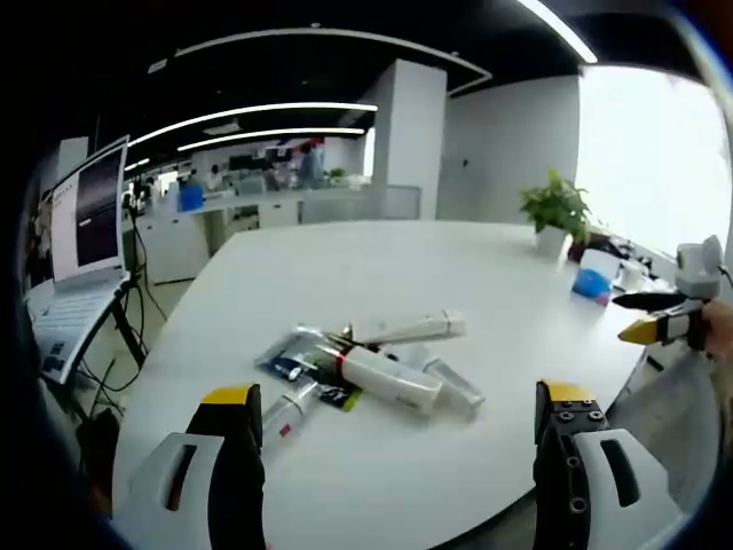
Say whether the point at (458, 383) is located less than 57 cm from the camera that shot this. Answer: Yes.
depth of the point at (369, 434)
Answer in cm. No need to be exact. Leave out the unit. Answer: 22
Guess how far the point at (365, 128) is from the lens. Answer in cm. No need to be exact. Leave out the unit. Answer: 510
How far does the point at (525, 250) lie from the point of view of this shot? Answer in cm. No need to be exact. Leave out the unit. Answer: 92
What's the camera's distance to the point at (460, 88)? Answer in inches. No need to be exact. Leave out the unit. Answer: 103
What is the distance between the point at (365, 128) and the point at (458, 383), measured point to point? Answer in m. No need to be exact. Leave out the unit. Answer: 6.24
